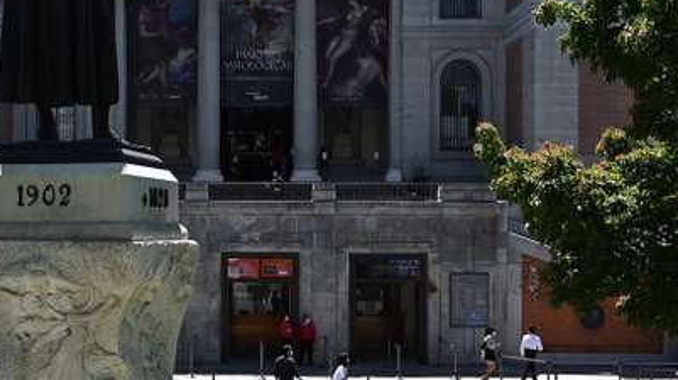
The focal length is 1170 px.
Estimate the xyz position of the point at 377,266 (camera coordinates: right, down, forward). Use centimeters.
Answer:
(103, 209, 3262)

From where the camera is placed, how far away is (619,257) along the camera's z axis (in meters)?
11.4

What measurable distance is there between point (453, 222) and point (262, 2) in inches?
477

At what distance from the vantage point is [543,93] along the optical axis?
35216 mm

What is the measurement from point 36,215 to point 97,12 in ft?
4.69

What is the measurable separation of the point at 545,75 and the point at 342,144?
33.9ft

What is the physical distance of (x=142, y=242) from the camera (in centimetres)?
686

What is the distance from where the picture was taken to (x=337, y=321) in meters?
31.9

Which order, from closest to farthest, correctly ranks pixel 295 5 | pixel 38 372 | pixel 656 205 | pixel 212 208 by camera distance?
pixel 38 372 < pixel 656 205 < pixel 212 208 < pixel 295 5

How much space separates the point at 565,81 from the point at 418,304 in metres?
8.19

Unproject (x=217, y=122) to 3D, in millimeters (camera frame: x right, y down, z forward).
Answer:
(-4190, -2319, 39815)

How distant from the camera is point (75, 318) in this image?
22.4ft

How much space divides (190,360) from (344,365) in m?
8.35

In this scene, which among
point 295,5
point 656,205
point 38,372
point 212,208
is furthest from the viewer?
point 295,5

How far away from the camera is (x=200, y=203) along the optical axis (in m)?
31.8

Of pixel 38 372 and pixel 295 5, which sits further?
pixel 295 5

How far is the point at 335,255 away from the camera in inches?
1262

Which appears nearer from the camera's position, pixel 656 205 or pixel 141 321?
pixel 141 321

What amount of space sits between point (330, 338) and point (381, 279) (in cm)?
219

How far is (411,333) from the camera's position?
33117mm

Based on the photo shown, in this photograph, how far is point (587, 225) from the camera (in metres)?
11.7

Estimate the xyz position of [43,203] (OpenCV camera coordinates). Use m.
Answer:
(-1.79, 0.09, 6.94)

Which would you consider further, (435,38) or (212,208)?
(435,38)
